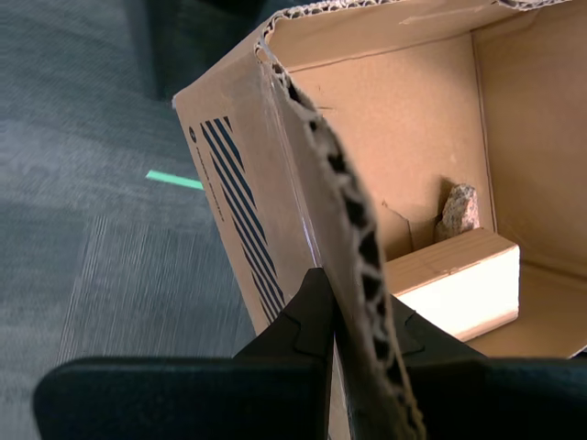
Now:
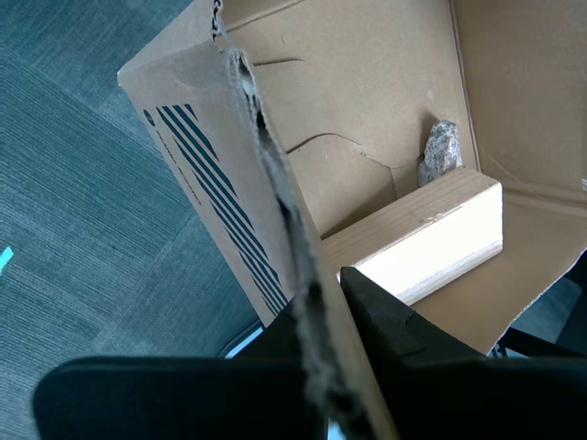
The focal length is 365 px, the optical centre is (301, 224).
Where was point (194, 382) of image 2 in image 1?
on the gripper
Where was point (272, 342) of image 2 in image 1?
on the gripper
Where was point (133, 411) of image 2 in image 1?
on the gripper
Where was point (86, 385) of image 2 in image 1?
on the gripper
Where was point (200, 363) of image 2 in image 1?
on the gripper
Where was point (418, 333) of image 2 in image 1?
on the gripper
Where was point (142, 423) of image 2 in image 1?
on the gripper
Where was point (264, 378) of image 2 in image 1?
on the gripper
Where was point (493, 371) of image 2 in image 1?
on the gripper
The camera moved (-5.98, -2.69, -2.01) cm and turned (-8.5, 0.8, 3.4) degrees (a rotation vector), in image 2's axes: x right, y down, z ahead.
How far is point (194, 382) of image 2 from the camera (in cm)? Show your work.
In image 1: it moves with the camera, so can't triangulate
Estimated depth ≈ 3.5 cm
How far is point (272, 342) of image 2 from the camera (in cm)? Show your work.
In image 1: it moves with the camera, so can't triangulate
Estimated depth ≈ 6.3 cm
